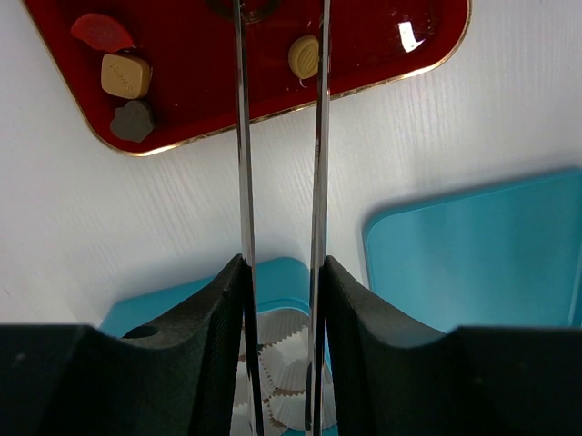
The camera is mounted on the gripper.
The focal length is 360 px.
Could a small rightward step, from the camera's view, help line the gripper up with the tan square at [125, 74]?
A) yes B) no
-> B
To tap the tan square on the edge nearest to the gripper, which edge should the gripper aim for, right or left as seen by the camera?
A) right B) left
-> A
